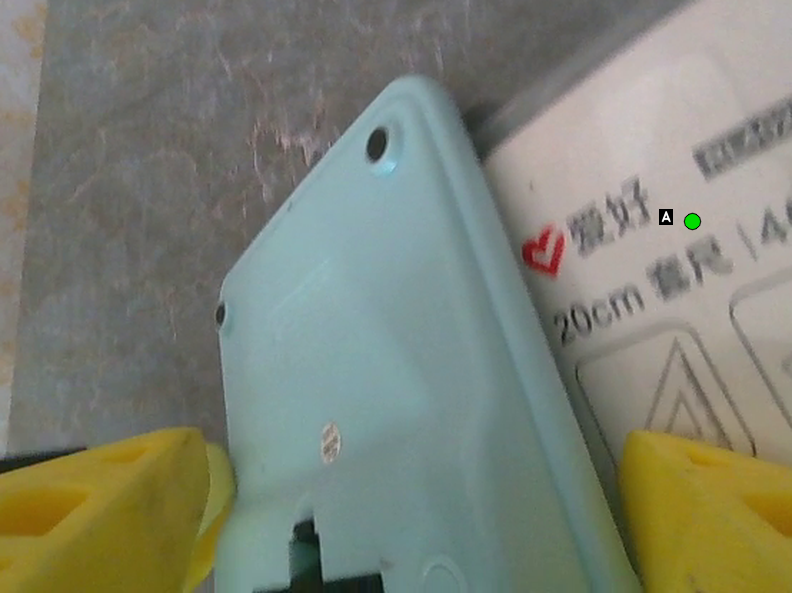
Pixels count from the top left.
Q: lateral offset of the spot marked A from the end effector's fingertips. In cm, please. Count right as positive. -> 4.5
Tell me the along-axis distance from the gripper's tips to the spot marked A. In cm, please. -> 1.5
